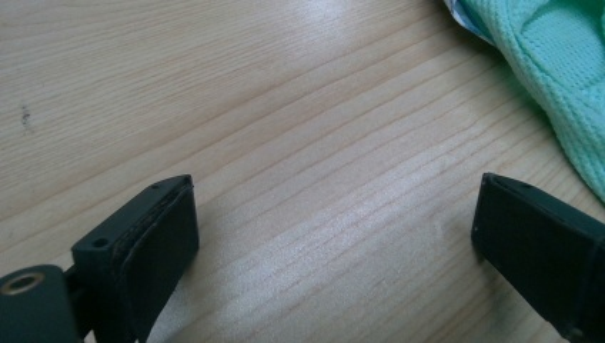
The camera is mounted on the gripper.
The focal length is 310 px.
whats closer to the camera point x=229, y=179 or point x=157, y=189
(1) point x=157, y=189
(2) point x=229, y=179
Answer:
1
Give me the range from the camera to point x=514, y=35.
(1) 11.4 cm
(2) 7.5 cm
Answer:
1
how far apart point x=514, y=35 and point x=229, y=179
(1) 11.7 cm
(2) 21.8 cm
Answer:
1
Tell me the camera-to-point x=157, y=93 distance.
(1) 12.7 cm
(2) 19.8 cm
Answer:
1
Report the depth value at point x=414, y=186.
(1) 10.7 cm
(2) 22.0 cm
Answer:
1
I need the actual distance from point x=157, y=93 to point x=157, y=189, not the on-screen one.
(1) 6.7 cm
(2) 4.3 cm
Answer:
1
